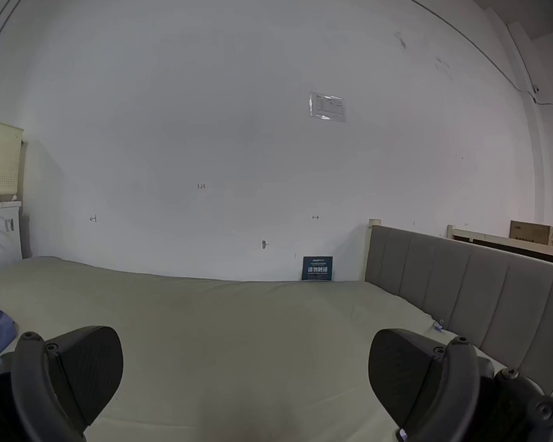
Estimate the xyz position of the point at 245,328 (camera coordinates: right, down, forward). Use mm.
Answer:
(-88, 334, 628)

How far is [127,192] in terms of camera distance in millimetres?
982

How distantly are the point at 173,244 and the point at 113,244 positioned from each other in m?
0.364

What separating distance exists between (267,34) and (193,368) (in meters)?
1.622

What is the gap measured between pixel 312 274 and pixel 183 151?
37.63 inches

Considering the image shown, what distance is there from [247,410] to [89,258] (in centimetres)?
121.6

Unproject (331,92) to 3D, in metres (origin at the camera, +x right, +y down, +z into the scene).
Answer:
(0.343, -0.753, 1.156)

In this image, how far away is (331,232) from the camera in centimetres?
122.1

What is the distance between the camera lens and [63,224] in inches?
35.58

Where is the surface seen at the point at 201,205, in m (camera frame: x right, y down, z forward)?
(-0.377, -0.078, 1.071)

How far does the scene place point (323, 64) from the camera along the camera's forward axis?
112.9 cm

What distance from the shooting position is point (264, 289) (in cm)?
98.7

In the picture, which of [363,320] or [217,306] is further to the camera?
[217,306]

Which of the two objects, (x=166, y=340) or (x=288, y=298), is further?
(x=288, y=298)

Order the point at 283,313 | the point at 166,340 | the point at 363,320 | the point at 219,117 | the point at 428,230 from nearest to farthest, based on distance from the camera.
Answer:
the point at 166,340 < the point at 363,320 < the point at 283,313 < the point at 219,117 < the point at 428,230

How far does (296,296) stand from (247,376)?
522mm

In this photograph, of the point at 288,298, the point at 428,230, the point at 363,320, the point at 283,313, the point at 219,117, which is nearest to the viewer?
the point at 363,320

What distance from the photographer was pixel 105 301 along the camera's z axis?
61.0 centimetres

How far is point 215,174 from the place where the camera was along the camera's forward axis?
42.18 inches

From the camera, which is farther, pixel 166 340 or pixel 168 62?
pixel 168 62

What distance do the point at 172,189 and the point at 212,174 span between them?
219 millimetres

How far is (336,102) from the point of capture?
116.7 centimetres

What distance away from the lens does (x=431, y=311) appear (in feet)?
2.107
